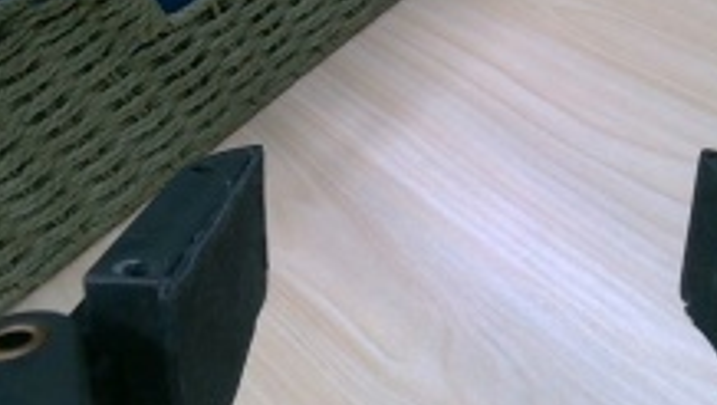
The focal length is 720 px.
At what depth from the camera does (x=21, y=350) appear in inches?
2.67

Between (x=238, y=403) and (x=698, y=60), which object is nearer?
(x=238, y=403)

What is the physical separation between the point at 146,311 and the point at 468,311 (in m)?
0.226

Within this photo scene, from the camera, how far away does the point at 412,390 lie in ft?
0.896

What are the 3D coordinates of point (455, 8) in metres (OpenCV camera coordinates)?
(0.053, -0.106, 0.381)

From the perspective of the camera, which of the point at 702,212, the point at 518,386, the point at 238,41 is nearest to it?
the point at 702,212

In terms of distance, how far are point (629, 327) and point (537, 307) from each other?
35 mm

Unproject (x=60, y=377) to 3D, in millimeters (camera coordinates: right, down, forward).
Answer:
(-25, 15, 64)

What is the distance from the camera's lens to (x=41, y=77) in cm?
28.8

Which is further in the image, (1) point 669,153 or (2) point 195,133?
(2) point 195,133

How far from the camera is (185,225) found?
82 millimetres

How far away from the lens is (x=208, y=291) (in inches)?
3.14

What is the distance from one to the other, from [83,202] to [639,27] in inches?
10.93

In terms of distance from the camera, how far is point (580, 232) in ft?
0.950

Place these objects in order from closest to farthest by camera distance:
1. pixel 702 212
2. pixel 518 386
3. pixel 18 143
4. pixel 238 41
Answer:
pixel 702 212 → pixel 518 386 → pixel 18 143 → pixel 238 41

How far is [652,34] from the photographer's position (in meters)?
0.337

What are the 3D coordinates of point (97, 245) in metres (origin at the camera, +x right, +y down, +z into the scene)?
(-0.122, 0.019, 0.349)

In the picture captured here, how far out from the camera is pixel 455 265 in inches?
11.65

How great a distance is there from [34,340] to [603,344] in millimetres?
232

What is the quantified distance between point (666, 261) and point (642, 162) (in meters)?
0.048

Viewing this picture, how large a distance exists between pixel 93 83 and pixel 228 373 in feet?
0.811

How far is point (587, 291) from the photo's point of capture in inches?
10.84

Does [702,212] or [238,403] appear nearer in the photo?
[702,212]
